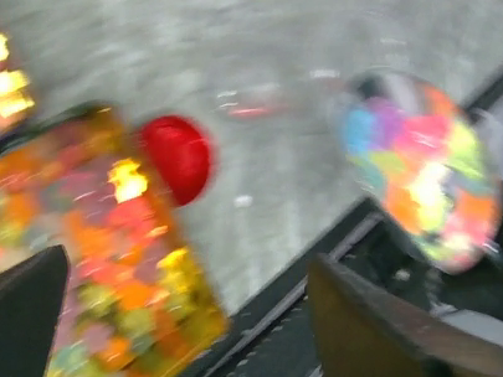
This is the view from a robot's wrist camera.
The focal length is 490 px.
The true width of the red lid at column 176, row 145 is 0.04 m.
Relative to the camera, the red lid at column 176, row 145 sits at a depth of 0.34 m.
